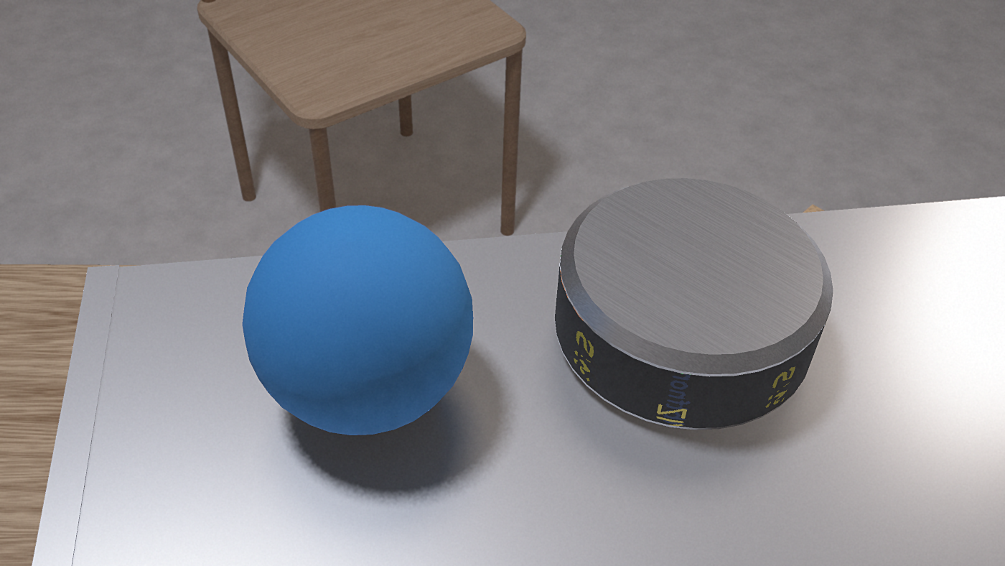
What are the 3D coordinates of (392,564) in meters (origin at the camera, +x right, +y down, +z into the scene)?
(-0.030, 0.078, 0.288)

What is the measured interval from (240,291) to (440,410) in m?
0.086

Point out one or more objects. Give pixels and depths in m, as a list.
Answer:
- ball (357, 320): 0.272 m

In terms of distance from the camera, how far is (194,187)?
215.5cm

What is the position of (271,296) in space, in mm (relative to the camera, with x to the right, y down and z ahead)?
(-62, 4, 279)

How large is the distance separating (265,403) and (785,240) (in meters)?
0.172

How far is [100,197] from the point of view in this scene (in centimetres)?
212.5

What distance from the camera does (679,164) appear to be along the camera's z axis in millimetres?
2245

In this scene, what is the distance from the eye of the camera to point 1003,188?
7.269 feet

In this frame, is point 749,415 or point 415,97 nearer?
point 749,415

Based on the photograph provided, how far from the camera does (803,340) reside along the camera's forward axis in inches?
12.01

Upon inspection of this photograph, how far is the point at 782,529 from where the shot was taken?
298mm

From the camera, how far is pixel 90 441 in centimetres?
31.3

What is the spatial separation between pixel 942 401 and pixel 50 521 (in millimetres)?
272

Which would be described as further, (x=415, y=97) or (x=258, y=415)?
(x=415, y=97)

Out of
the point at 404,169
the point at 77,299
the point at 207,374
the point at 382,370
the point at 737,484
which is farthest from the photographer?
the point at 404,169

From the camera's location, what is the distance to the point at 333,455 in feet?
1.023

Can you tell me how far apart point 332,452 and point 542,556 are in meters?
0.071
